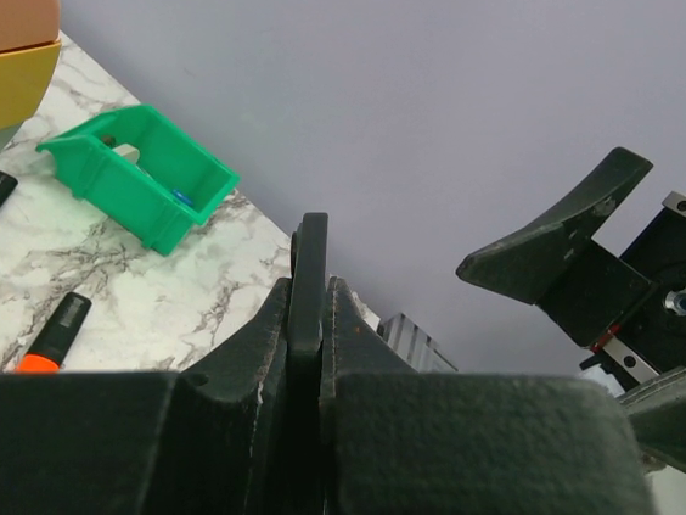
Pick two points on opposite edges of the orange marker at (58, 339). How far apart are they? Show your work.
True size ≈ 2.7 cm
Opposite edges: (41, 328), (70, 347)
Apparent size = √((70 − 41)² + (347 − 328)²) = 35 px
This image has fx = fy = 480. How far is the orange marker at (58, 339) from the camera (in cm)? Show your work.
Depth = focal length × true size ÷ apparent size = 480 × 2.7 ÷ 35 = 37.0 cm
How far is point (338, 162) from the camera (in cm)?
69.1
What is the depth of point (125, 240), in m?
0.521
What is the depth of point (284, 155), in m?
0.709
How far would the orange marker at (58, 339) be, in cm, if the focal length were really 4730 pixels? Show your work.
Depth = focal length × true size ÷ apparent size = 4730 × 2.7 ÷ 35 = 364.9 cm
